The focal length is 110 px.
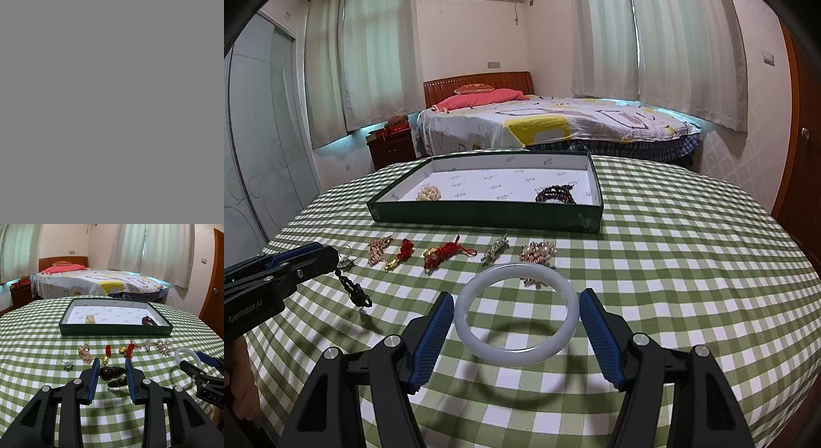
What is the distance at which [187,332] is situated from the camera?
1.152ft

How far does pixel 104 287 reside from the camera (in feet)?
1.998

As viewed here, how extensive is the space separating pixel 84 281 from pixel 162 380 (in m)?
0.716

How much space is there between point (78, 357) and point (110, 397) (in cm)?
10.8

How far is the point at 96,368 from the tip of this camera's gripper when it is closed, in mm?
33

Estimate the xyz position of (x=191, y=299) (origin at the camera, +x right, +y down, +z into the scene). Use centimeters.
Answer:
(131.0, -60.2, 131.2)

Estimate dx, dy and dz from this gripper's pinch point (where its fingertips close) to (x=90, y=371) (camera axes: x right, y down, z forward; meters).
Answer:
(-0.021, 0.000, -0.035)

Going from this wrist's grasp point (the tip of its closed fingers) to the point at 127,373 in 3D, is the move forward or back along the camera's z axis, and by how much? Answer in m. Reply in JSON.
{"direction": "back", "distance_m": 0.028}

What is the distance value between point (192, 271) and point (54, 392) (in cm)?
198.3

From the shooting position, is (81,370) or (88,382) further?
(81,370)

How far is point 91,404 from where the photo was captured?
0.137 meters

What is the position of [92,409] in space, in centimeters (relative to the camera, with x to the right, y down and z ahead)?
(-3.0, 11.1, 13.2)

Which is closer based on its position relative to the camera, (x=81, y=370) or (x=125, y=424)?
(x=125, y=424)

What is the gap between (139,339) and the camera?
282 millimetres

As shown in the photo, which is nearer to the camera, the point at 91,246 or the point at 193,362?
the point at 193,362

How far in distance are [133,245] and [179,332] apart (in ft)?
6.602

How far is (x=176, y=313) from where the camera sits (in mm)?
517

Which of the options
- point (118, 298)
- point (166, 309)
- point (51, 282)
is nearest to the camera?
point (166, 309)

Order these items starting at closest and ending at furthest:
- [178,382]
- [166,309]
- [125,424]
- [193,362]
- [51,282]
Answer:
[125,424] < [178,382] < [193,362] < [166,309] < [51,282]

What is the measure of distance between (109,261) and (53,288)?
1.591 m

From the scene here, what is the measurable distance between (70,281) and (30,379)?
2.676ft

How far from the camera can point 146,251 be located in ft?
4.457

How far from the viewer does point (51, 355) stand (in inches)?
8.09

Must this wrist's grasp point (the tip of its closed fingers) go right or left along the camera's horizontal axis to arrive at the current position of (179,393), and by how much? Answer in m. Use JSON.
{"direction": "right", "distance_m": 0.049}

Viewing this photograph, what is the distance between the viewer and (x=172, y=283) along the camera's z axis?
4.549 ft

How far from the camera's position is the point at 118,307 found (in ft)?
1.444

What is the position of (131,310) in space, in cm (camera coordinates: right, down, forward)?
(8.4, -10.5, 43.3)
